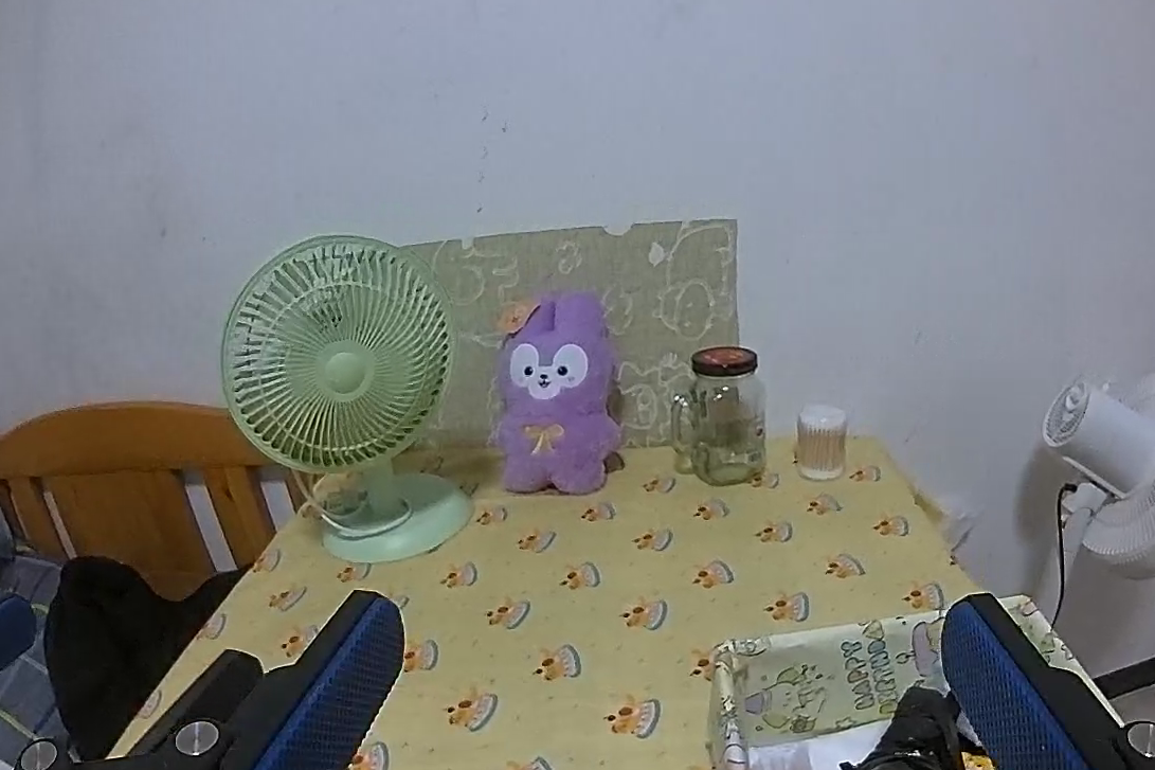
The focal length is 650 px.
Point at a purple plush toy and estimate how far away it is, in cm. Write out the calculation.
Position in the image: (555, 431)
Opposite edges: (556, 293), (556, 488)
Apparent span = 488 − 293 = 195 px
Real span ≈ 22.3 cm
Distance = focal length × real span / apparent span = 650 × 22.3 / 195 = 74.3 cm
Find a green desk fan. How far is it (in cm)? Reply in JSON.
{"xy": [337, 340], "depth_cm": 48.9}
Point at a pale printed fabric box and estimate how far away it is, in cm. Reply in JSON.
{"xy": [795, 684], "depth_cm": 34.3}
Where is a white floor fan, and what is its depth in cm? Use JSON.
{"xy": [1154, 450], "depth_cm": 65.2}
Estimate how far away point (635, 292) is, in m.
0.767
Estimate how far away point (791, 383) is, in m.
0.813
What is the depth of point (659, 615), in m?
0.514
